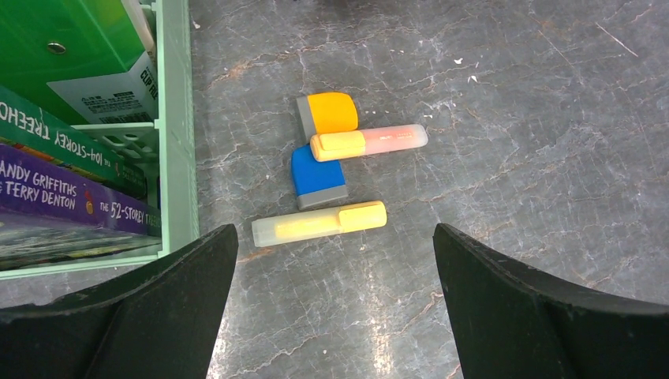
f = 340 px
If the image is revealed gradually from the bottom up, which of the pink highlighter @ (370, 142) or the yellow highlighter @ (319, 223) appears first?
the yellow highlighter
If the photo were flipped upside down, which of the yellow highlighter @ (319, 223) or the pink highlighter @ (370, 142) would end up nearer the bottom edge?
the pink highlighter
